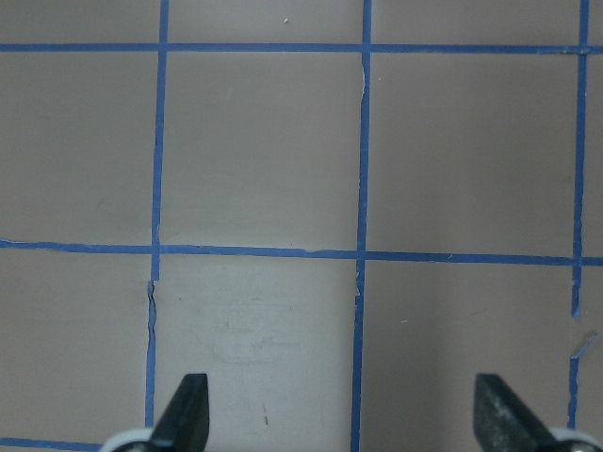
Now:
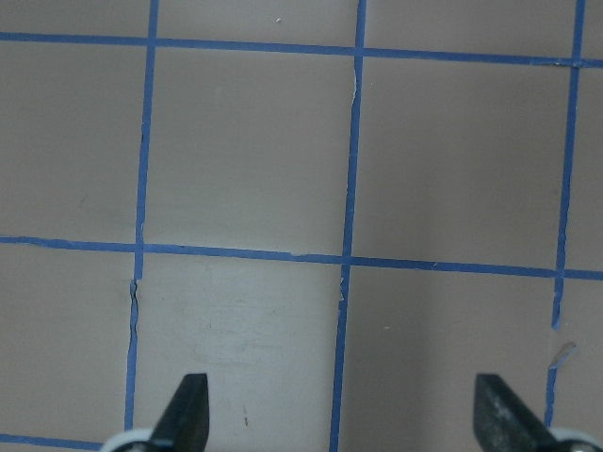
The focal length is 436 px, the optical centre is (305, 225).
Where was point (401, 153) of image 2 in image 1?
[412, 146]
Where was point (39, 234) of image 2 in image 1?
[56, 238]
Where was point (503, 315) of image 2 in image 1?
[522, 305]
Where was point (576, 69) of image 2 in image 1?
[583, 56]
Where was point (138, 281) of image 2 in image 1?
[155, 282]
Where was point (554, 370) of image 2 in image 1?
[576, 360]
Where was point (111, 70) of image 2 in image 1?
[124, 76]
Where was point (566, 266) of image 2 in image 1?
[583, 254]
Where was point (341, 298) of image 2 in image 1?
[357, 293]
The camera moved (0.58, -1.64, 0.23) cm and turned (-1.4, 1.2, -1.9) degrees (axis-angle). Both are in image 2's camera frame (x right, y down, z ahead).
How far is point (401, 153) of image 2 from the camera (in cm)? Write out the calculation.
Match in image 1: (412, 146)
Lens distortion: small
With the camera's turn undone = (412, 146) rotated by (1.4, -1.2, 1.9) degrees = (406, 139)
Disparity in y = 139 - 153 = -14 px
Pixels from centre = 139 - 225 = -86 px
Depth = (focal length × move down - pixels from centre × move ahead) / disparity = (436 × (-1.64) - (-86) × 0.23) / (-14) = (-715.04 - (-19.78)) / (-14) = -695.26 / (-14) = 49.7 cm
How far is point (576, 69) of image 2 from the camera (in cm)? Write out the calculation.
Match in image 1: (583, 56)
Lens distortion: small
With the camera's turn undone = (583, 56) rotated by (1.4, -1.2, 1.9) degrees = (578, 55)
Disparity in y = 55 - 69 = -14 px
Pixels from centre = 55 - 225 = -170 px
Depth = (focal length × move down - pixels from centre × move ahead) / disparity = (436 × (-1.64) - (-170) × 0.23) / (-14) = (-715.04 - (-39.1)) / (-14) = -675.94 / (-14) = 48.3 cm
